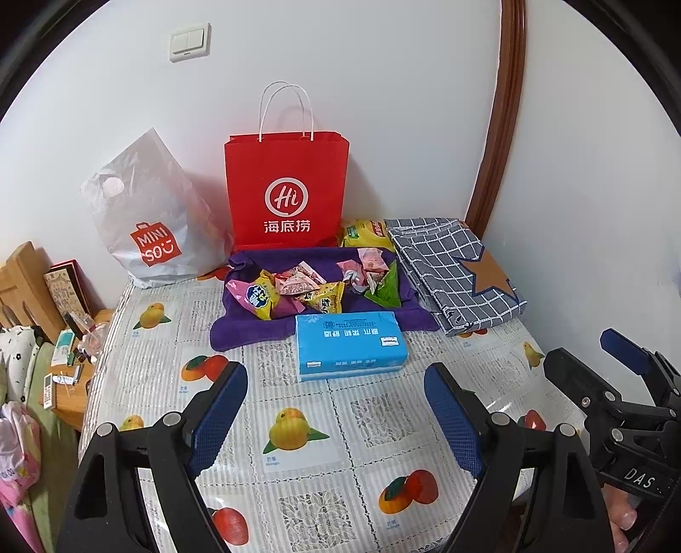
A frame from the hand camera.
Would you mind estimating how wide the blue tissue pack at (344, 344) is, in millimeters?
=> 93 mm.
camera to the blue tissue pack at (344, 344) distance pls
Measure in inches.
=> 14 in.
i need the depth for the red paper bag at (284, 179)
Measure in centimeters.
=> 45 cm.
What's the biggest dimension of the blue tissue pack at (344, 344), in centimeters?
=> 15 cm.
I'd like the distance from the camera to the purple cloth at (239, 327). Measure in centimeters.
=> 39 cm.
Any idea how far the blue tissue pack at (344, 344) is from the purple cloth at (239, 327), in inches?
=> 7 in.
